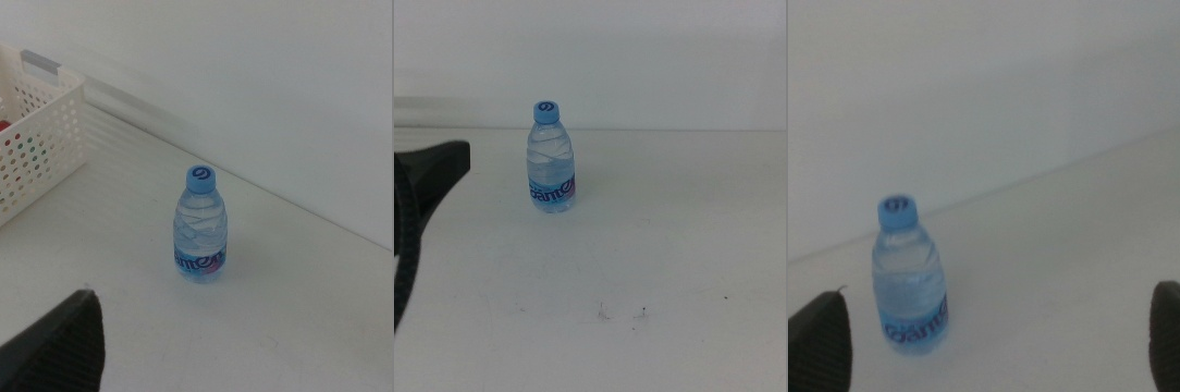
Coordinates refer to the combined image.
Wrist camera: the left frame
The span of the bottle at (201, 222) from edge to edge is 6 cm.
